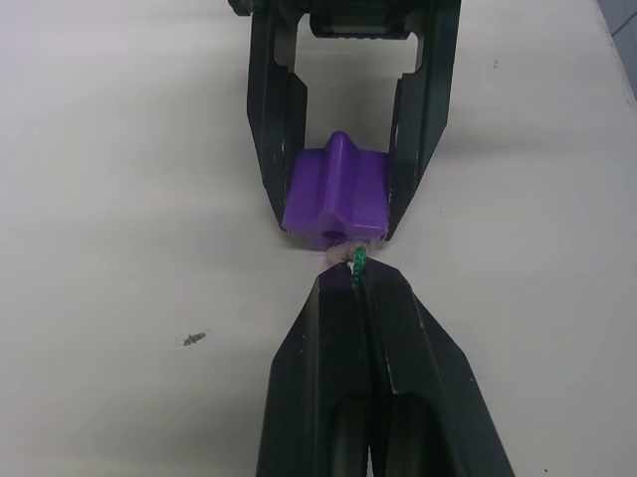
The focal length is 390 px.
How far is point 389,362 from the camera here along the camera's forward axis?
0.060 meters

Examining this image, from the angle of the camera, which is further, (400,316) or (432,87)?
(432,87)

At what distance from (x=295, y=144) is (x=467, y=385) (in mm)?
96

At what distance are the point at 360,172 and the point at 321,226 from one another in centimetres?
2.4

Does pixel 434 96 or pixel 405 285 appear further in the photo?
pixel 434 96

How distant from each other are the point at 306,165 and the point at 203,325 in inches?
2.54

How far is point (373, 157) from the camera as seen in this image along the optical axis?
13.6 centimetres

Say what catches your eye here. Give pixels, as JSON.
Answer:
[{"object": "lace", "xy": [357, 261]}]

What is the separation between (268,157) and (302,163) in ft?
0.041

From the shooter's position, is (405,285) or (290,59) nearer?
(405,285)

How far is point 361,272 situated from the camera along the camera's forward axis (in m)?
0.084

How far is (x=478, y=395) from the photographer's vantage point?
6.0 centimetres

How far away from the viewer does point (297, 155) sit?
0.135m

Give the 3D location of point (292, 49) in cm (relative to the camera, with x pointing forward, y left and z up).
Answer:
(13.7, 0.9, 6.6)

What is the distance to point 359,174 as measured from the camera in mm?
133

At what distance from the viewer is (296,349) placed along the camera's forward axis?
67 millimetres

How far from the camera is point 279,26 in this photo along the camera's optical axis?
4.88 inches

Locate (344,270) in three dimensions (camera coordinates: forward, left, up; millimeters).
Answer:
(90, -6, -8)
